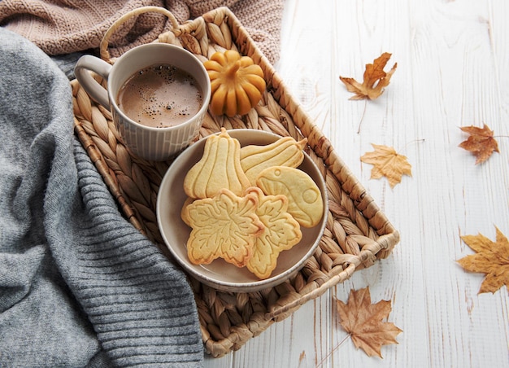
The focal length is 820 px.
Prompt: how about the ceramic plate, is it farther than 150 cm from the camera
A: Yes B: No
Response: B

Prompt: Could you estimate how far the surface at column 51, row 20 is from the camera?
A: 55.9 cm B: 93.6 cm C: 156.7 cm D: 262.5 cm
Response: B

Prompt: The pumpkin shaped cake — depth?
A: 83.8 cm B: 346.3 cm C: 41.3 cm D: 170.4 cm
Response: A

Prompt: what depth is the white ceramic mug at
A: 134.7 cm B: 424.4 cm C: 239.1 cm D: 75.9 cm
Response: D

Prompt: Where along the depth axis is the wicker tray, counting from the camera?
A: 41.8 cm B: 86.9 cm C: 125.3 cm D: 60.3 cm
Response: B

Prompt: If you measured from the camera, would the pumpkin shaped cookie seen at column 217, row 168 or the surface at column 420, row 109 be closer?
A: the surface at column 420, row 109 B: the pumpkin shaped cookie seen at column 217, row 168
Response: B

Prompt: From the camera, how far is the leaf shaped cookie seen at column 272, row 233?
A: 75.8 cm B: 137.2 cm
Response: A

